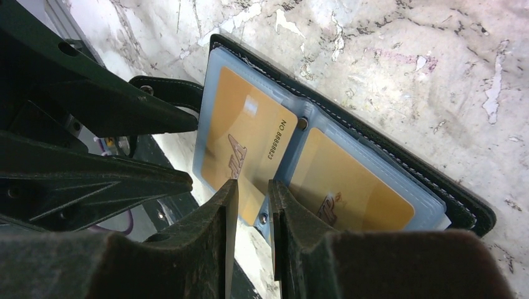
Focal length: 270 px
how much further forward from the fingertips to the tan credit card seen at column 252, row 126 0.020 m along the approach axis.
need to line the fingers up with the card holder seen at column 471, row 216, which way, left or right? Right, I think.
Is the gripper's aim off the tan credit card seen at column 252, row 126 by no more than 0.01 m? No.
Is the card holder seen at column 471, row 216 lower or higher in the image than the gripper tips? In the image, the card holder seen at column 471, row 216 appears lower than the gripper tips.
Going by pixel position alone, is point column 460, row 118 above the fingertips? Yes.
